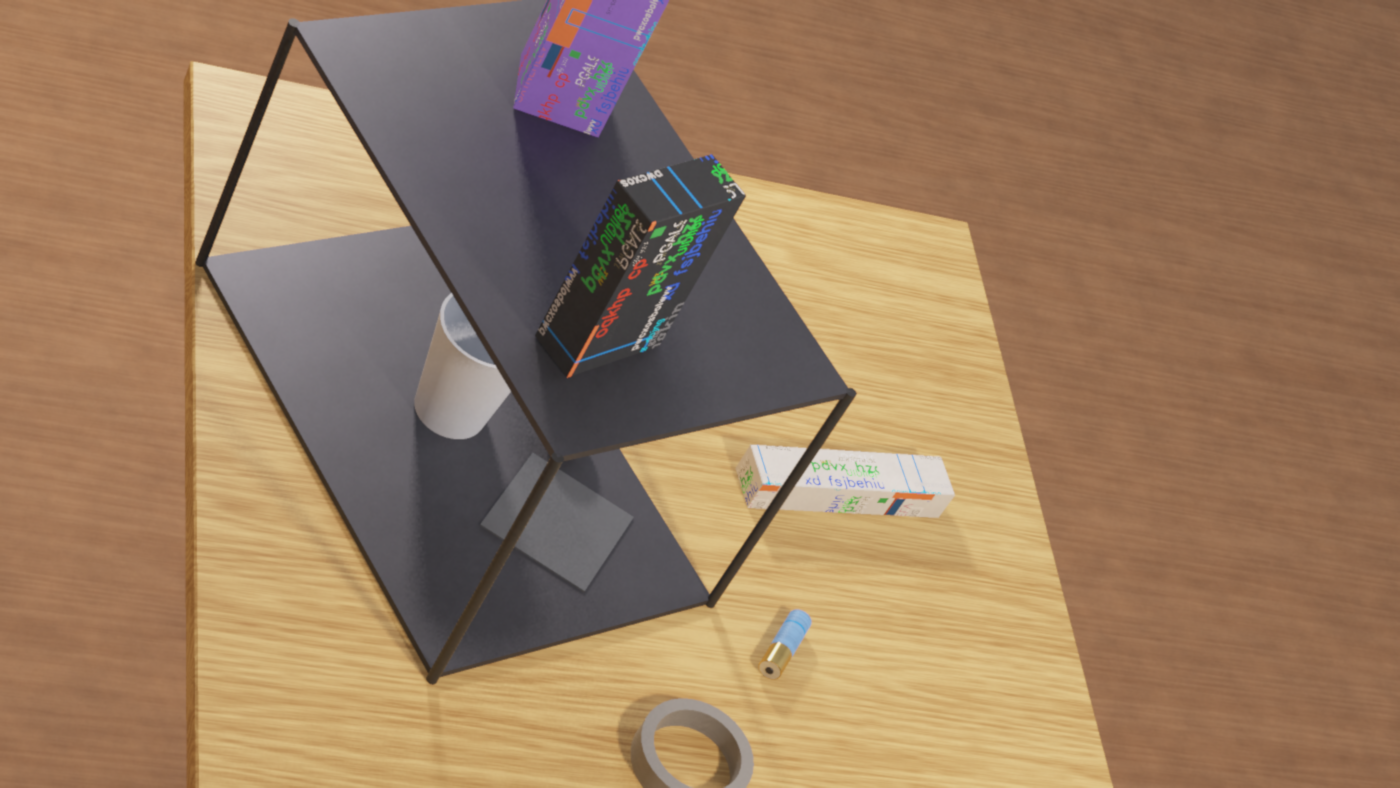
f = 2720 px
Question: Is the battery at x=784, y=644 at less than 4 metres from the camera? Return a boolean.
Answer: True

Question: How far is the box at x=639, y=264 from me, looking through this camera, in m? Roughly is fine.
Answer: 1.9

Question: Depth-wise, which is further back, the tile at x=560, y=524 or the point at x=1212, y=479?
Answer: point at x=1212, y=479

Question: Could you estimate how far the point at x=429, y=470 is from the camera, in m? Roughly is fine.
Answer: 2.3

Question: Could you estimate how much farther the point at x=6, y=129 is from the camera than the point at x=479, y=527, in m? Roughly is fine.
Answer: 1.2

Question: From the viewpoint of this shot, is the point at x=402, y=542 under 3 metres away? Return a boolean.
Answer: True

